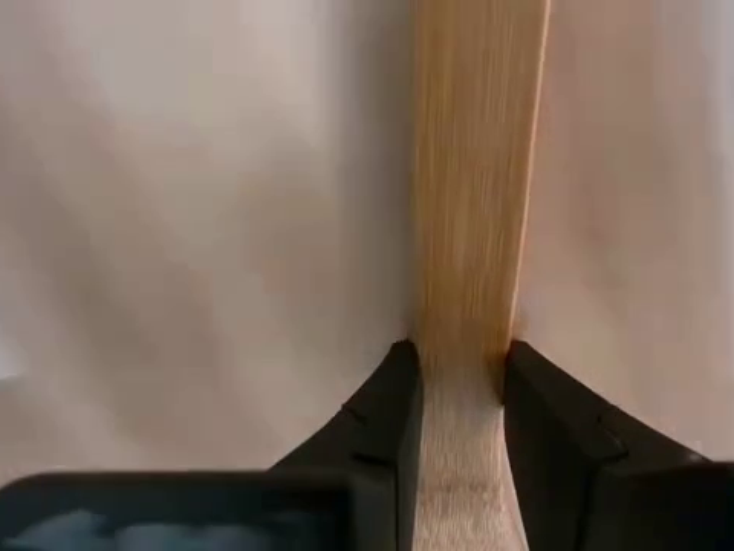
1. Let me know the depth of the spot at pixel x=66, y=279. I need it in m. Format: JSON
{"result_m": 0.119}
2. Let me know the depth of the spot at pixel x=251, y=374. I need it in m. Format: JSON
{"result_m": 0.123}
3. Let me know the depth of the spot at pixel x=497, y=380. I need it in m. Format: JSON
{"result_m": 0.098}
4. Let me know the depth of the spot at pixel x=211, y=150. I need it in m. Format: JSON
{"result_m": 0.104}
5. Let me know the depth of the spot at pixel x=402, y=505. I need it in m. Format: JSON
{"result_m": 0.066}
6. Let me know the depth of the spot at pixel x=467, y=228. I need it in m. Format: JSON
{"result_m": 0.088}
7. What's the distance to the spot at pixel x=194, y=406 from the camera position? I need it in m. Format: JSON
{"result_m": 0.128}
